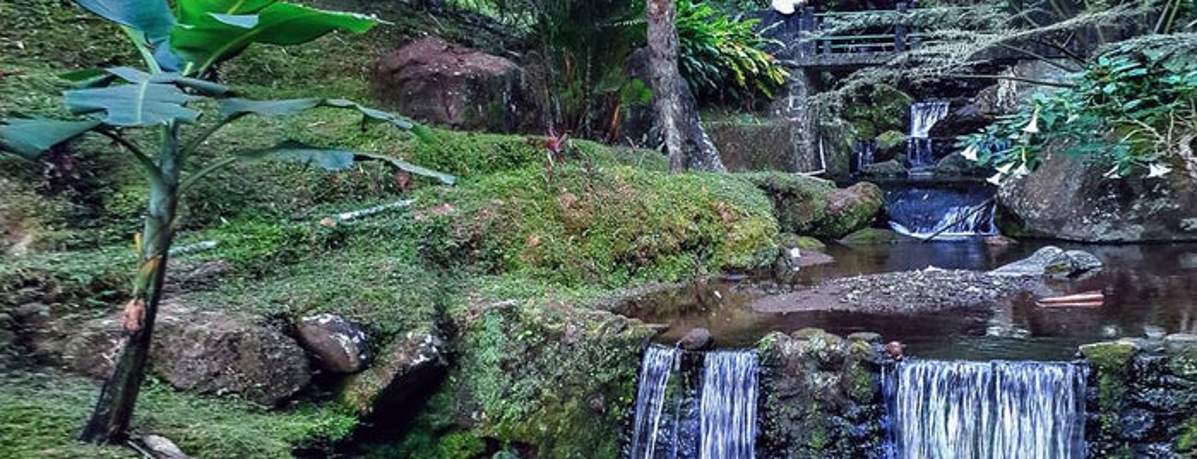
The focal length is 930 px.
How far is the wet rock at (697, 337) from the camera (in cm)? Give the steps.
Edges: (675, 343), (713, 340)
True span ≈ 24.6 cm
Span in pixels = √((713 − 675)² + (343 − 340)²) = 38 px
Depth = focal length × true span / span in pixels = 930 × 24.6 / 38 = 602.1 cm
